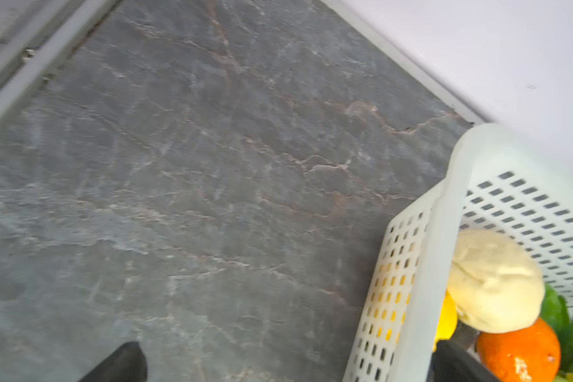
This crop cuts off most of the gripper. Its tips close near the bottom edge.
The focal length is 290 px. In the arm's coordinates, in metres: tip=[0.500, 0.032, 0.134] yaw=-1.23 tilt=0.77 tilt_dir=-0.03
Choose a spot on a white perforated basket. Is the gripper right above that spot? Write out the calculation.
White perforated basket: at (501, 189)
Going straight down, the gripper lands at: (224, 313)
Offset right in the picture ≈ 0.160 m
Offset up in the picture ≈ 0.073 m
Picture right, in the arm's axes = (cos(yaw), sin(yaw)) = (cos(-1.23), sin(-1.23)) = (0.334, -0.942)
Picture up, in the arm's axes = (-sin(yaw), cos(yaw)) = (0.942, 0.334)
Move = offset right · picture right + offset up · picture up = 0.160 · (0.334, -0.942) + 0.073 · (0.942, 0.334) = (0.122, -0.126) m
Target = tip + move = (0.500, 0.032) + (0.122, -0.126) = (0.622, -0.094) m
Distance to move = √(0.122² + (-0.126)²) = 0.175 m
Lined up (within 0.02 m)? 0.175 ≥ 0.02, so no
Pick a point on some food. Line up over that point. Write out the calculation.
Food: at (496, 279)
Going straight down, the gripper lands at: (224, 313)
Offset right in the picture ≈ 0.171 m
Offset up in the picture ≈ 0.020 m
Picture right, in the arm's axes = (cos(yaw), sin(yaw)) = (cos(-1.23), sin(-1.23)) = (0.334, -0.942)
Picture up, in the arm's axes = (-sin(yaw), cos(yaw)) = (0.942, 0.334)
Move = offset right · picture right + offset up · picture up = 0.171 · (0.334, -0.942) + 0.020 · (0.942, 0.334) = (0.076, -0.154) m
Target = tip + move = (0.500, 0.032) + (0.076, -0.154) = (0.576, -0.122) m
Distance to move = √(0.076² + (-0.154)²) = 0.172 m
Lined up to begin with (within 0.02 m)? 0.172 ≥ 0.02, so no
